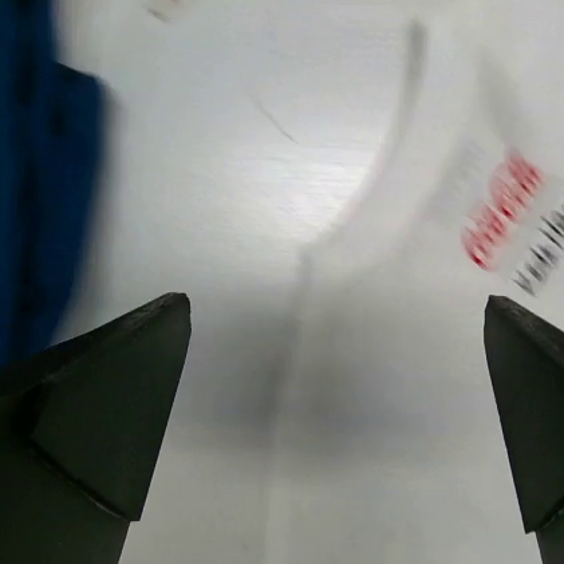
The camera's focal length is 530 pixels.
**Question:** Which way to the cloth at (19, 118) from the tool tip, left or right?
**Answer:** Left.

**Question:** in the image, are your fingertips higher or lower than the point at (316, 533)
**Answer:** Higher.

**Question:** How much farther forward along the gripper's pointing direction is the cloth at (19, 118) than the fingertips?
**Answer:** 9.3 centimeters.

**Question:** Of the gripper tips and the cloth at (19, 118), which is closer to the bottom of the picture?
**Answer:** The gripper tips.

